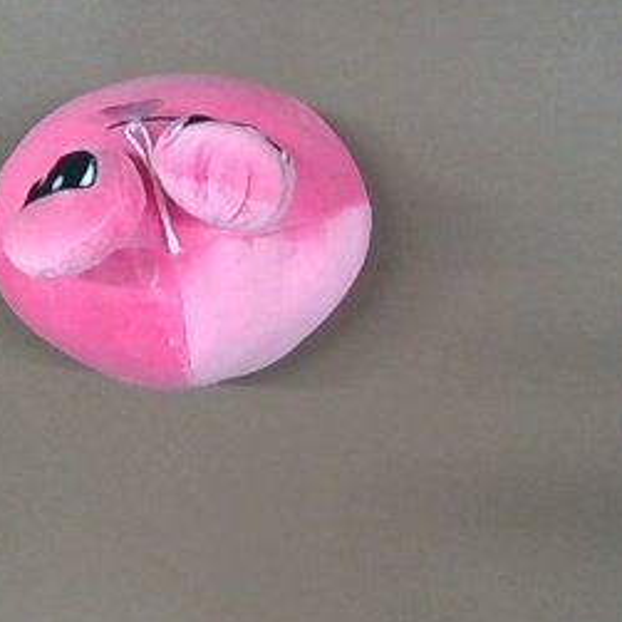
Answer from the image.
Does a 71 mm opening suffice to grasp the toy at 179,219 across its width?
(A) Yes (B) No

B

